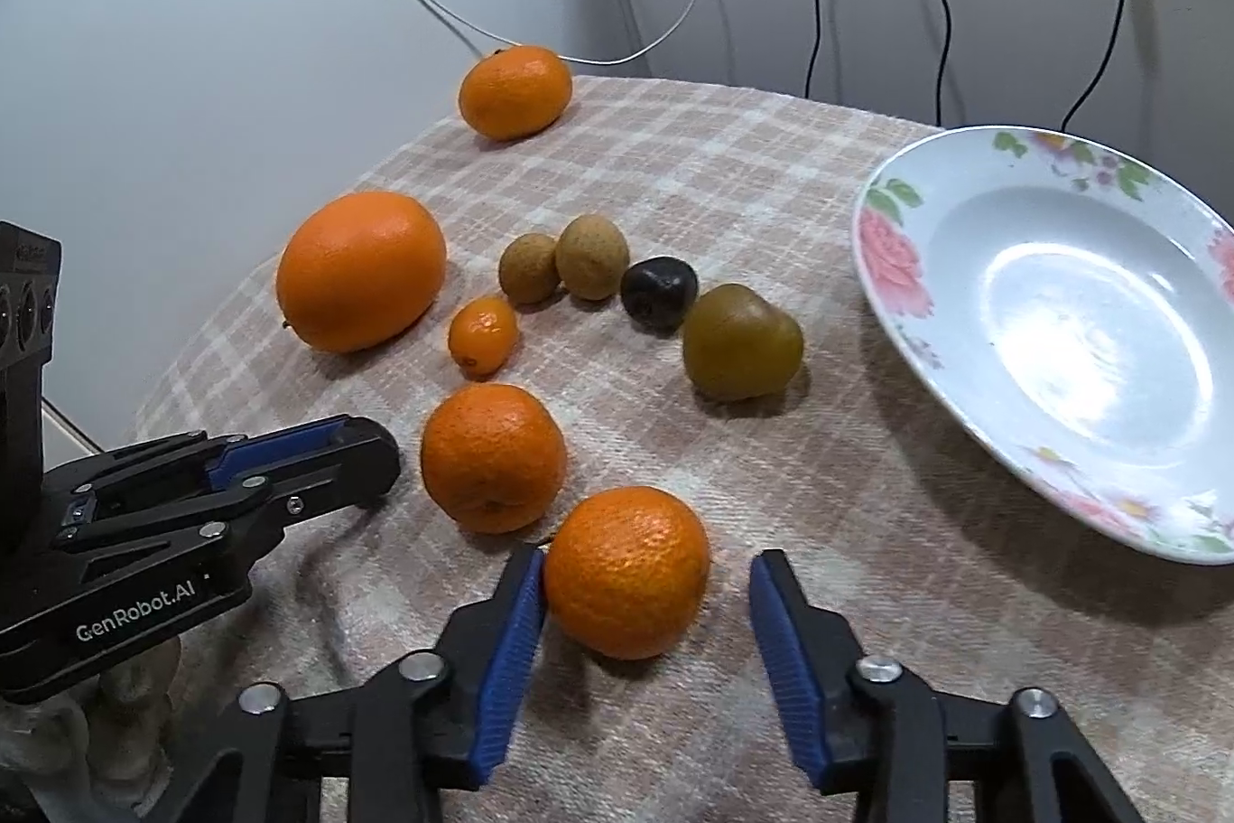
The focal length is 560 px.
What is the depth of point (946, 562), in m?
0.119
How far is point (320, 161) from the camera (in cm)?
32.2
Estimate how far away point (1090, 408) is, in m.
0.124
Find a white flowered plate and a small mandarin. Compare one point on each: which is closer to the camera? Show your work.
White flowered plate: at (1091, 339), depth ≈ 13.6 cm
Small mandarin: at (628, 569), depth ≈ 10.3 cm
Comparison: 10.3 < 13.6
Closer to the camera: small mandarin
